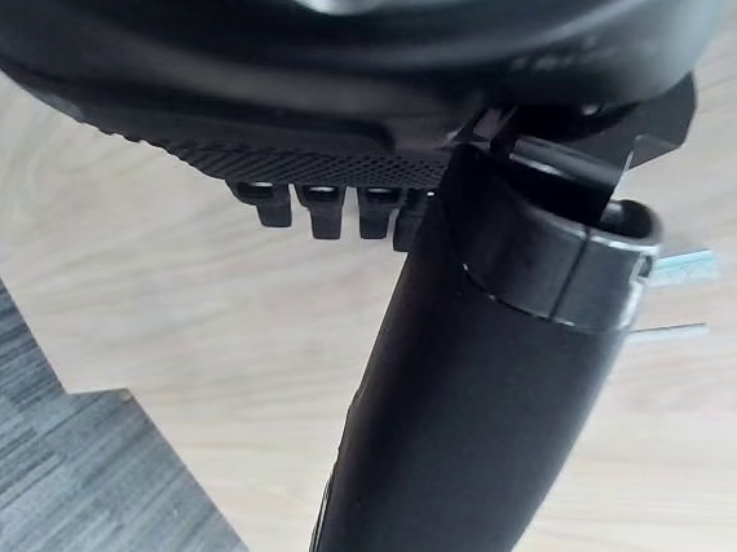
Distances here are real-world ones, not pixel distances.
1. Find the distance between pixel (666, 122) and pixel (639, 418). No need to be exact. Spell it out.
Twenty-three centimetres.
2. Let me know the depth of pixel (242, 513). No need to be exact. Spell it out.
Sixty centimetres.
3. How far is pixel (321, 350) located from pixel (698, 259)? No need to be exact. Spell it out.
Twenty-four centimetres.
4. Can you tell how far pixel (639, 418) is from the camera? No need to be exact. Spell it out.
Twenty-two centimetres.
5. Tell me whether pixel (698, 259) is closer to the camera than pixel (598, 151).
No.
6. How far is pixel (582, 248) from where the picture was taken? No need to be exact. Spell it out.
Four centimetres.
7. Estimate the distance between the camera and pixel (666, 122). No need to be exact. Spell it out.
Six centimetres.
